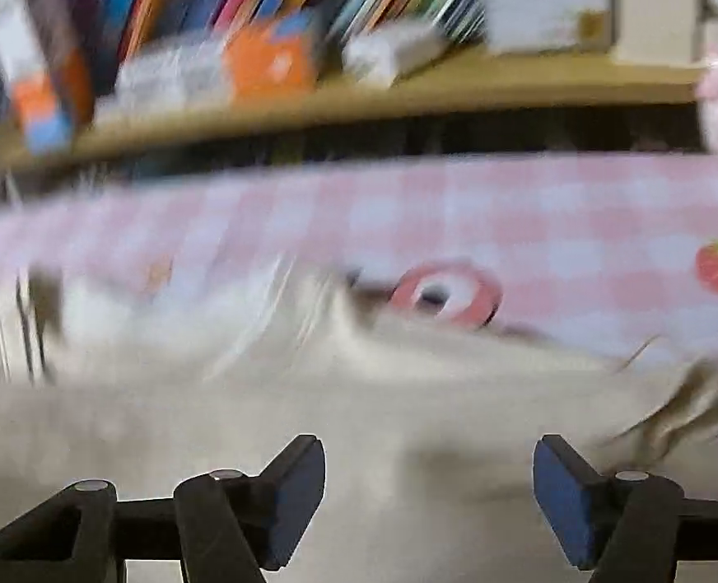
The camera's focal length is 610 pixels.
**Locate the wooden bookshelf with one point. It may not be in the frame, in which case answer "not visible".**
(363, 90)

